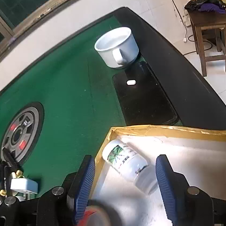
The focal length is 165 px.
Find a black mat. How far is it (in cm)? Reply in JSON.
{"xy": [143, 97], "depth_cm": 28.6}
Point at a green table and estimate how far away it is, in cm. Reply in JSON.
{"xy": [58, 86], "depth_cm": 44.5}
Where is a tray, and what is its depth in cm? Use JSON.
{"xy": [176, 131], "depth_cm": 17.8}
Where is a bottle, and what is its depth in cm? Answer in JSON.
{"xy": [130, 164], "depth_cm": 19.1}
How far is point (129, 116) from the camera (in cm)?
27.9
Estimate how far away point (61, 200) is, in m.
0.072
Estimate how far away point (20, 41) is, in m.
1.078
